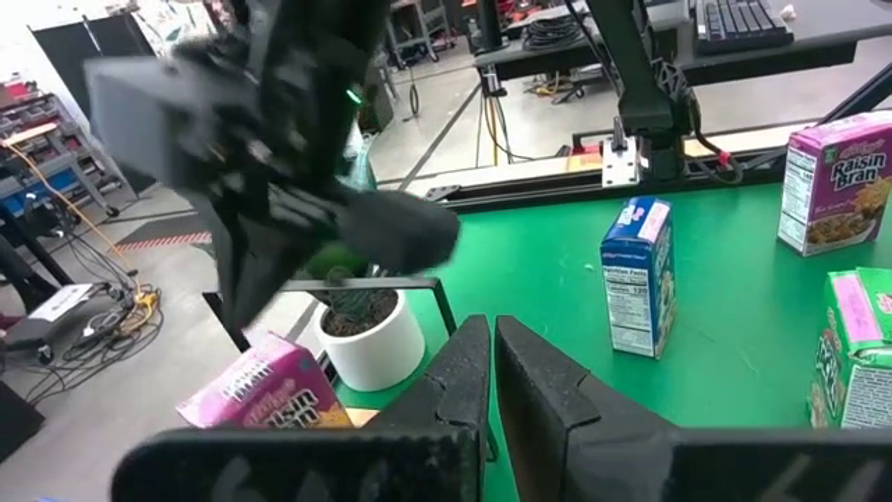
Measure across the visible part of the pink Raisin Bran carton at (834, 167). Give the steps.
Physical size: about 12.6 cm
Opposite edges: (834, 122), (834, 248)
Size in the image = 248 - 122 = 126 px
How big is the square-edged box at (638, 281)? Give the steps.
Physical size: about 13.9 cm
Opposite edges: (634, 198), (642, 354)
Size in the image = sqrt((642 - 634)^2 + (354 - 198)^2) = 156 px
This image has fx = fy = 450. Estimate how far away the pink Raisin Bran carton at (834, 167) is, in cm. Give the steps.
Distance = focal length * physical size / size in the image = 450 * 12.6 / 126 = 45.0 cm
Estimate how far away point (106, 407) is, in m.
1.938
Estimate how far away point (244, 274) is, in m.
0.229
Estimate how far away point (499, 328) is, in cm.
9.6
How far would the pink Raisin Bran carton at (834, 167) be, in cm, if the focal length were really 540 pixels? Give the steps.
Distance = focal length * physical size / size in the image = 540 * 12.6 / 126 = 54.0 cm
